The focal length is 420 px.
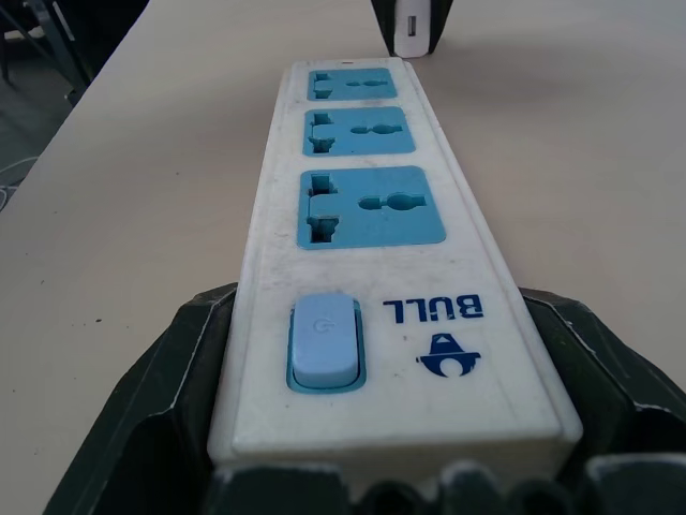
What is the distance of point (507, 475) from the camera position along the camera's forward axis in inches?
2.58

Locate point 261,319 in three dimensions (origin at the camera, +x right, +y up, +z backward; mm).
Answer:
(-14, -11, -78)

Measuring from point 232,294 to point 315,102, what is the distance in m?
0.10

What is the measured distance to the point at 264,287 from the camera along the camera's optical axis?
8.5 centimetres

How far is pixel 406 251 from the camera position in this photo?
0.299 feet

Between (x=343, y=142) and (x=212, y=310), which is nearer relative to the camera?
(x=212, y=310)

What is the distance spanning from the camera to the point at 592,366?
0.06 meters

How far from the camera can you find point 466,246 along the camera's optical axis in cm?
9.2

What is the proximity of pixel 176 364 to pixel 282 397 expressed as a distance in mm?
17

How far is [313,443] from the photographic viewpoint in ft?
0.20

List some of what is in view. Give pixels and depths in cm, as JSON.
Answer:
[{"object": "white power strip", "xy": [390, 321], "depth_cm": 7.7}, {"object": "pale blue switch", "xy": [325, 343], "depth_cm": 7.1}]

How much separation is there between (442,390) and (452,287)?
0.073 feet

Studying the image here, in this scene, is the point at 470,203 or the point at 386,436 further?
the point at 470,203

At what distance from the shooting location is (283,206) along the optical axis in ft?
0.35

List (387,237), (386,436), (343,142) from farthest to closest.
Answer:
(343,142) → (387,237) → (386,436)

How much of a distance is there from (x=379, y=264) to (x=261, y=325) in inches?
1.09

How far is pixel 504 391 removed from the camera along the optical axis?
0.217 feet

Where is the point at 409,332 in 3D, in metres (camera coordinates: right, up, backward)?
(0.013, -0.013, -0.075)
